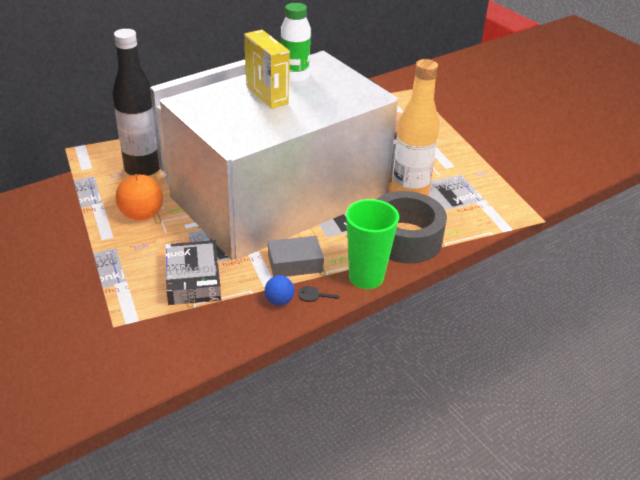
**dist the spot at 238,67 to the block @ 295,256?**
34.3 cm

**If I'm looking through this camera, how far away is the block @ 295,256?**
106.5 cm

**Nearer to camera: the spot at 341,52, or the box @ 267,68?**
The box @ 267,68

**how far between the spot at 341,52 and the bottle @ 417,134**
77.0 cm

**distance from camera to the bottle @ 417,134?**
111.5 cm

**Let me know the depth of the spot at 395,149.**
117.0 cm

